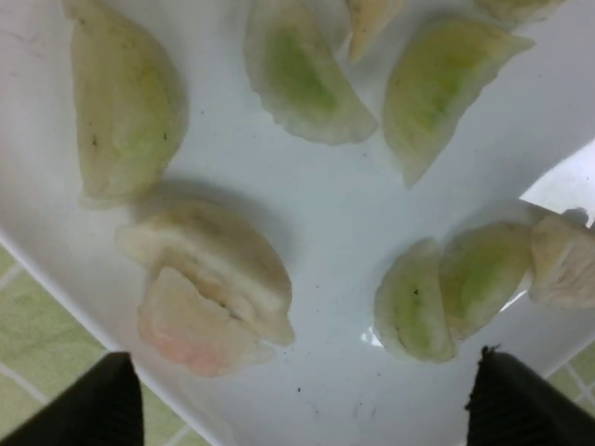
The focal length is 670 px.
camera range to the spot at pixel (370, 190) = 8.8 inches
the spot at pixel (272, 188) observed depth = 8.4 inches
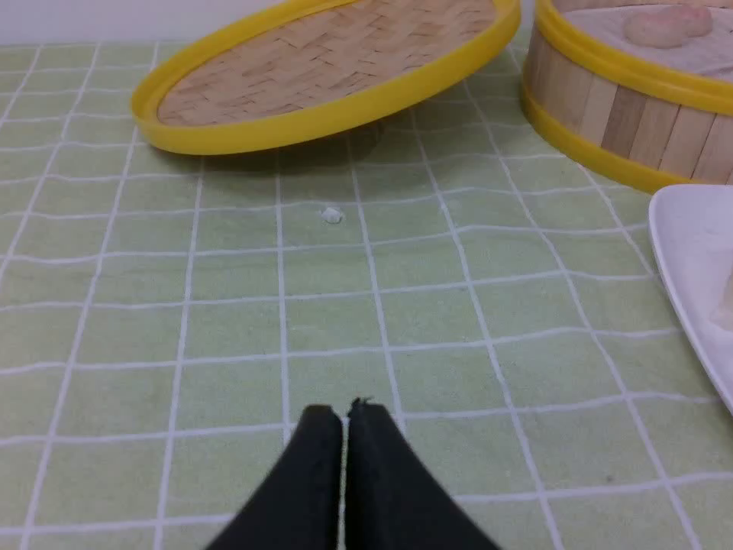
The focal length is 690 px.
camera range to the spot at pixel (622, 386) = 12.0 inches
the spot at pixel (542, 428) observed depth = 11.3 inches
